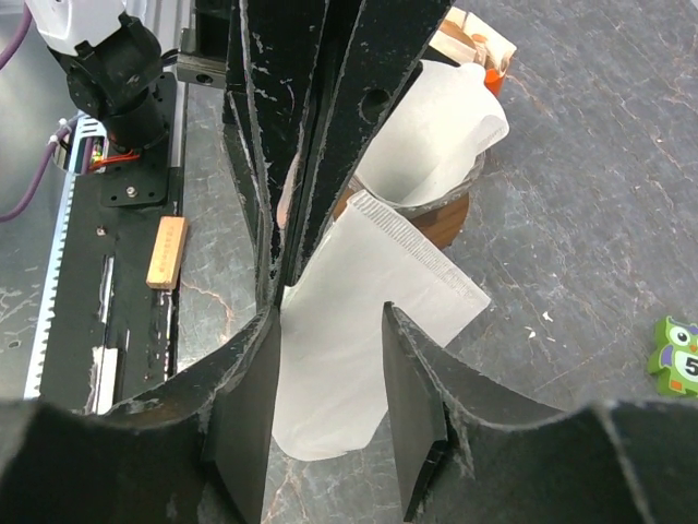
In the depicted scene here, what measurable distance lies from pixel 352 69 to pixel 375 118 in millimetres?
16

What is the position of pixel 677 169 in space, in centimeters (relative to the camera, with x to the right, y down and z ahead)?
(36.7, -10.3, 53.4)

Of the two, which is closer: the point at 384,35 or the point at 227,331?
the point at 384,35

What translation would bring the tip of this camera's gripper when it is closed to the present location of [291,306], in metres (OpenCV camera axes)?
(-0.013, -0.003, 0.007)

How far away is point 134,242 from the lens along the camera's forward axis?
0.478 meters

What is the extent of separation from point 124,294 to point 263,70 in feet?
1.315

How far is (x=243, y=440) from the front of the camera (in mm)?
86

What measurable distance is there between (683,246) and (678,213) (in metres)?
0.041

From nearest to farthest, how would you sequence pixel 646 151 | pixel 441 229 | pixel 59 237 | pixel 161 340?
1. pixel 441 229
2. pixel 161 340
3. pixel 59 237
4. pixel 646 151

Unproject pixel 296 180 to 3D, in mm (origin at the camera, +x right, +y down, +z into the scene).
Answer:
(-15, -23, 134)

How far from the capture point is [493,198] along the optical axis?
0.513 m

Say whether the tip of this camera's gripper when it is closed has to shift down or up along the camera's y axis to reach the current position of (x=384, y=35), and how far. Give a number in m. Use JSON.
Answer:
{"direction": "up", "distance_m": 0.071}

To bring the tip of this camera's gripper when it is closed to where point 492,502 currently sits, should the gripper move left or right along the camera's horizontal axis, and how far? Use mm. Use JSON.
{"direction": "right", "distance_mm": 23}

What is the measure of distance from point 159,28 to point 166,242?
1.093ft

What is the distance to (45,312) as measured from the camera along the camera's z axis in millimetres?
442

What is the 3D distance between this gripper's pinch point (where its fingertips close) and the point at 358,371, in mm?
47

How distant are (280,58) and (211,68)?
0.064 meters

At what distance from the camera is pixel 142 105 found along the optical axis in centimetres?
48.2

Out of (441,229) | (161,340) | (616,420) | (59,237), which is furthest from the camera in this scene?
(59,237)

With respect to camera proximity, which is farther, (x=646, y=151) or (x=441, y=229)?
(x=646, y=151)

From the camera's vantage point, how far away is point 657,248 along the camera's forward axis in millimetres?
488

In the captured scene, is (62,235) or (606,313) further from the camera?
(62,235)

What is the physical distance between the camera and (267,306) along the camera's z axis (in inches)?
5.69

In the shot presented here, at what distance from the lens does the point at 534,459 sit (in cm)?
4.4

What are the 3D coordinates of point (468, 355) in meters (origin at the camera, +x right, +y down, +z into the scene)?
(0.109, 0.085, 0.434)

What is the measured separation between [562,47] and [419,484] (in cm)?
68.4

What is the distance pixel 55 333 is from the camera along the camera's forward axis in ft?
1.419
